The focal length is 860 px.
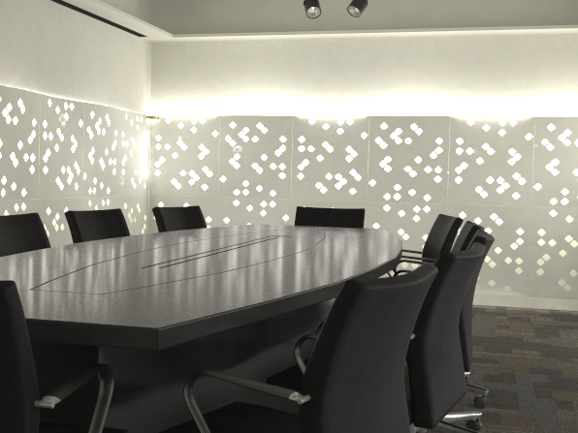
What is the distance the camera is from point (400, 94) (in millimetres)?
6643

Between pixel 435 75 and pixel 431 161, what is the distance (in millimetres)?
671

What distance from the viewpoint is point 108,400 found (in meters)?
1.65

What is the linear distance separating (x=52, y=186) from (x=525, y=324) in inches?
125

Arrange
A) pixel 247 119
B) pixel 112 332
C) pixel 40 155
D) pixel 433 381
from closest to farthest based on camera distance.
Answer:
pixel 112 332, pixel 433 381, pixel 40 155, pixel 247 119

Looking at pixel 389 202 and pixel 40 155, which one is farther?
pixel 389 202

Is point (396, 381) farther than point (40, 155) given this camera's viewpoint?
No

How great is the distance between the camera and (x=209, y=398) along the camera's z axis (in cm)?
229

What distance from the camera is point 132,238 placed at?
3.59 m

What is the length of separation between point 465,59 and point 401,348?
200 inches

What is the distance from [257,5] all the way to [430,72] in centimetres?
148

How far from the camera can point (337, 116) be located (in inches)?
261

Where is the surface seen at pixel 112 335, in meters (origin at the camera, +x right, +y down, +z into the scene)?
(-0.32, 0.22, 1.54)

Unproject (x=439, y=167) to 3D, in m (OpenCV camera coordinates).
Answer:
(1.12, -0.37, 6.46)

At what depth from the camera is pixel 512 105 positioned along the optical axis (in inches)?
254

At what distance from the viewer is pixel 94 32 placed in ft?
19.8

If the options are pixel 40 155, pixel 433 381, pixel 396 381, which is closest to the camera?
pixel 396 381

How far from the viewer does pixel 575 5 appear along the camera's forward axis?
249 inches

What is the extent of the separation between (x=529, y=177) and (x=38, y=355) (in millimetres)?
5011

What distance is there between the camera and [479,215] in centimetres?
639

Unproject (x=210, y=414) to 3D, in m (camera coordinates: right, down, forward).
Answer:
(-0.18, 0.45, 1.95)

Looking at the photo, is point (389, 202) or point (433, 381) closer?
point (433, 381)

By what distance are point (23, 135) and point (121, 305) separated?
140 inches
